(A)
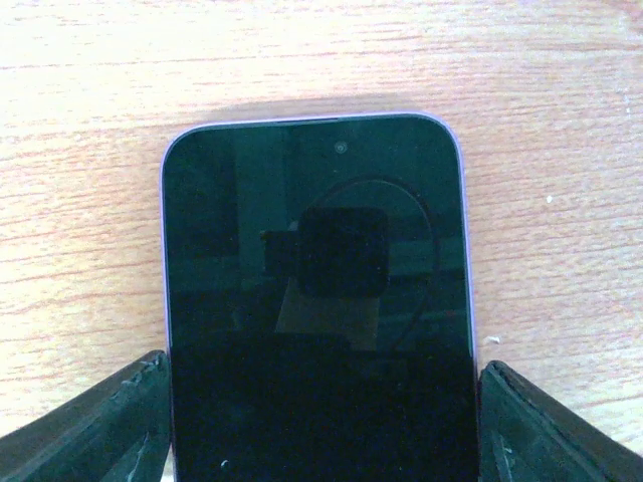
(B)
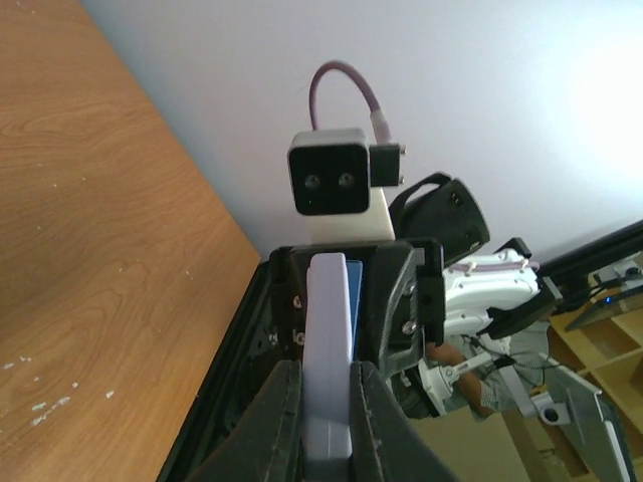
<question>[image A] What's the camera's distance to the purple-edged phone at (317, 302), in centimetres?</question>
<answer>8.9 centimeters</answer>
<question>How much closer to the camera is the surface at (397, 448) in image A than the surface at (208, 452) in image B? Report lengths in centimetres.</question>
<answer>30.6 centimeters</answer>
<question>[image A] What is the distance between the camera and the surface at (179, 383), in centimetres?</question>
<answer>8.9 centimeters</answer>
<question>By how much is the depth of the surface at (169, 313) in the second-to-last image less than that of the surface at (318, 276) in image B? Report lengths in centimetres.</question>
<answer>3.0 centimeters</answer>
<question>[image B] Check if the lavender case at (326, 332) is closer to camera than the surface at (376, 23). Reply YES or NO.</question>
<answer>YES</answer>
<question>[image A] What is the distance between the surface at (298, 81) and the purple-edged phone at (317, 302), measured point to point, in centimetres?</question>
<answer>5.8 centimeters</answer>
